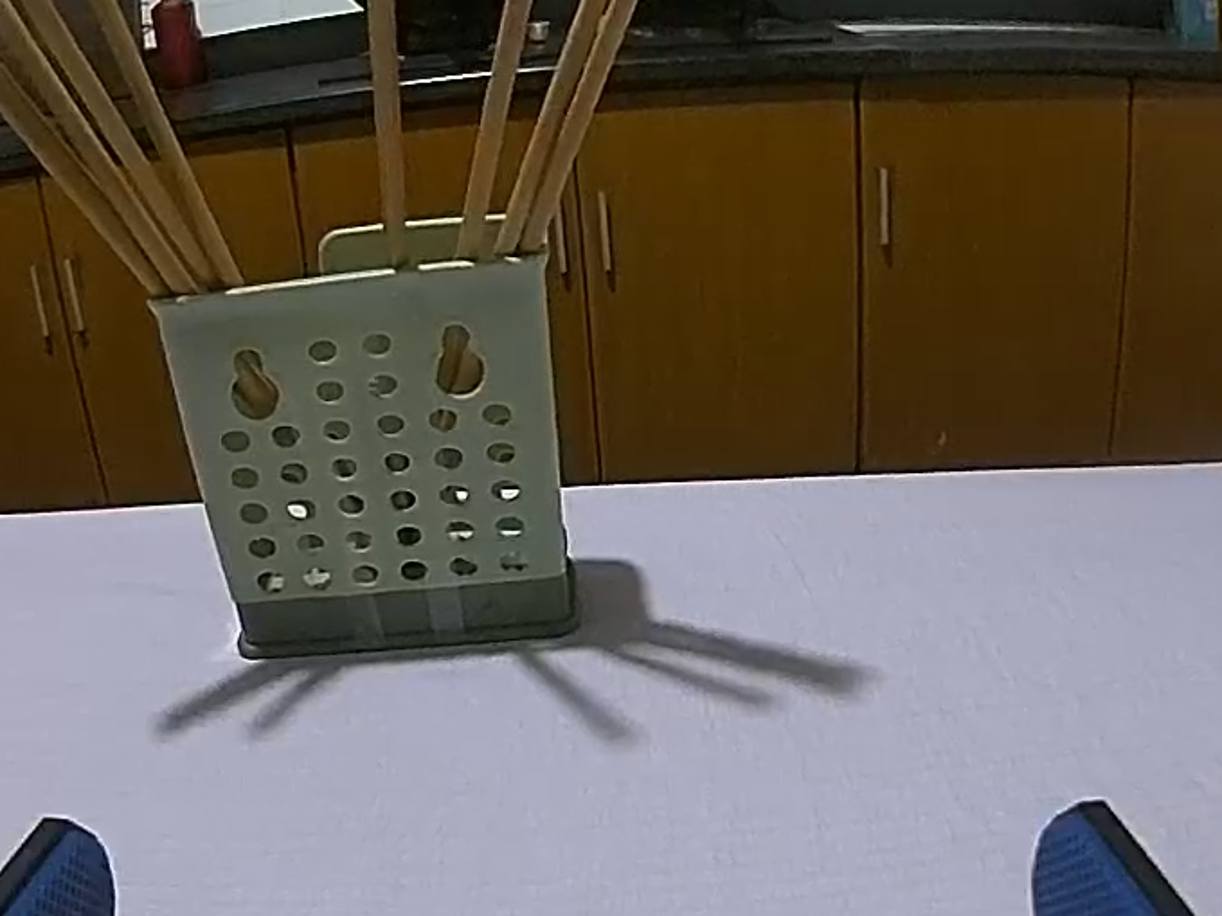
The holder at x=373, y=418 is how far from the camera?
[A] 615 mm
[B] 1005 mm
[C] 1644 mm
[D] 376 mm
D
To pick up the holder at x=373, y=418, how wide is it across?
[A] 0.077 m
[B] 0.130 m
B
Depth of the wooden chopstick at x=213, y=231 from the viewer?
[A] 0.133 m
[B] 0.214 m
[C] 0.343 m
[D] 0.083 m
C
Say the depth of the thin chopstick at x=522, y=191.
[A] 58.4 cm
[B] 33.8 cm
B
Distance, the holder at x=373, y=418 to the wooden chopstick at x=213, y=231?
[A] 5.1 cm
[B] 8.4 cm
B
